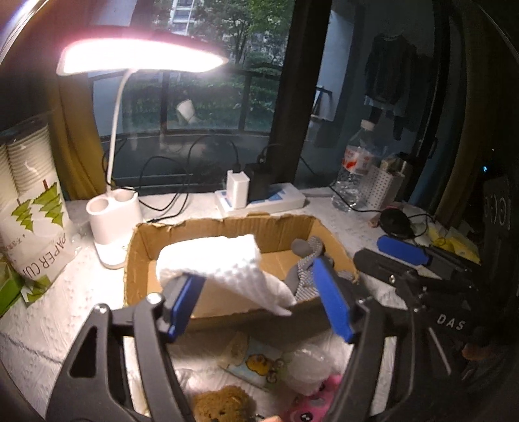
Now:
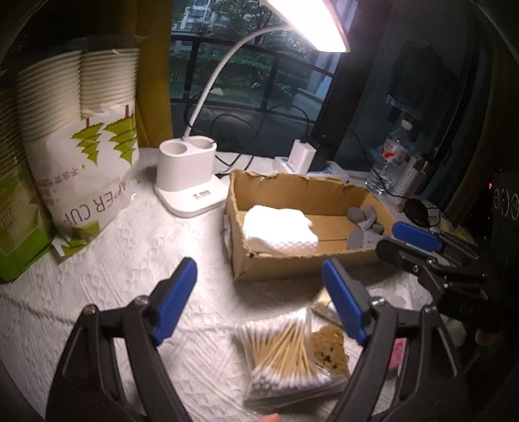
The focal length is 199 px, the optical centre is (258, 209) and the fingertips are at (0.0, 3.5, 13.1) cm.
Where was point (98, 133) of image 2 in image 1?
[28, 207]
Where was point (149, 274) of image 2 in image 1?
[81, 320]
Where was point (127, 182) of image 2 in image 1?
[68, 239]
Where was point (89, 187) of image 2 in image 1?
[32, 250]
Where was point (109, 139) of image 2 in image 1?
[39, 209]
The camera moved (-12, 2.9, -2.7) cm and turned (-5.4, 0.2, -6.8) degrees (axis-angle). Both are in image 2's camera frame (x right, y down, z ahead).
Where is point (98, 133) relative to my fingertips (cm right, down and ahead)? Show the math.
Same point in image 1: (28, 207)
Lens distortion: too large to triangulate
Depth by eye ≈ 13.7 cm
Right of the camera ≈ -15.7 cm
Down from the camera ≈ -7.5 cm
From the fingertips = (right, down, depth) - fingertips = (-15.7, -7.5, 13.7) - (0.0, 3.5, 13.1) = (-15.7, -11.0, 0.6) cm
If I closed now, would that point be between the fingertips? no
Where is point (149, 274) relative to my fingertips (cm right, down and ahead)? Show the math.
Same point in image 1: (81, 320)
Lens distortion: too large to triangulate
Depth by eye ≈ 18.1 cm
Right of the camera ≈ -11.6 cm
Down from the camera ≈ 6.9 cm
From the fingertips = (right, down, depth) - fingertips = (-11.6, 6.9, 18.1) - (0.0, 3.5, 13.1) = (-11.6, 3.4, 5.0) cm
If I closed now, would that point be between the fingertips? no
